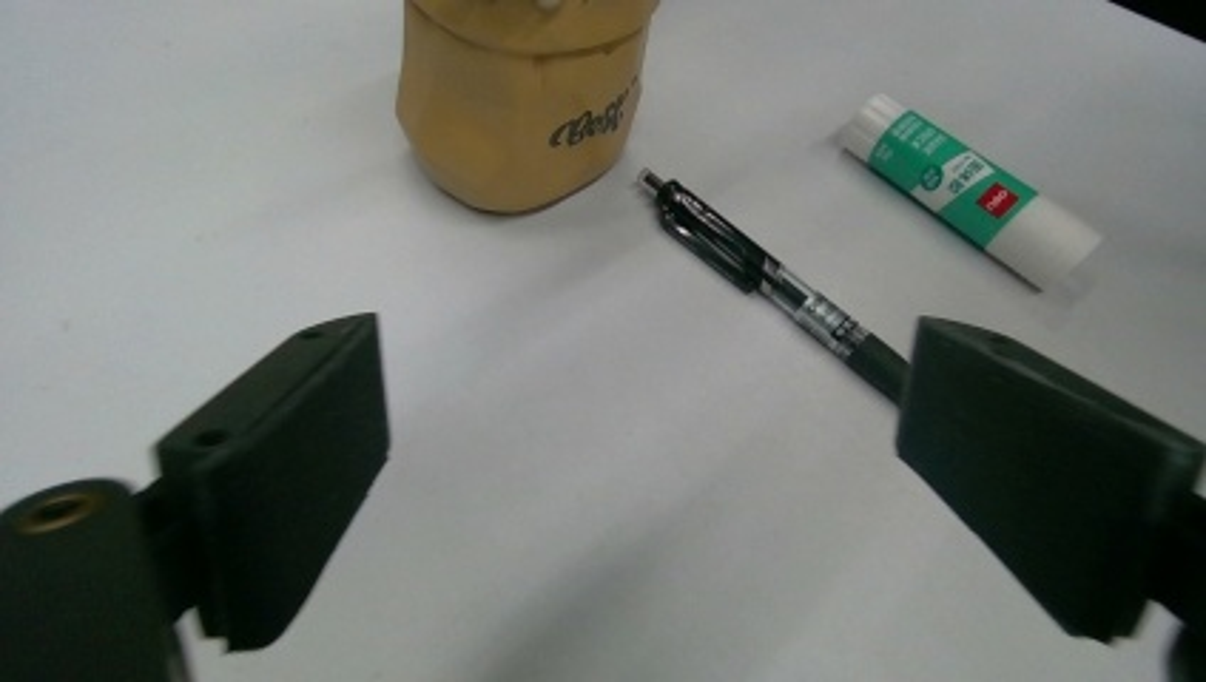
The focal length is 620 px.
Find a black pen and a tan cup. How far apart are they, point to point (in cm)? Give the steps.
Black pen: at (698, 225), depth ≈ 21.3 cm
Tan cup: at (521, 66), depth ≈ 16.9 cm
Difference across the image ≈ 6.6 cm
Depth difference = 21.3 - 16.9 = 4.4 cm
Straight-line distance = √(difference across the image² + depth difference²) = √(6.6² + 4.4²) = 7.9 cm
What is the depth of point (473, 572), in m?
0.146
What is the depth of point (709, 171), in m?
0.242
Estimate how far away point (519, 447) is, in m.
0.166
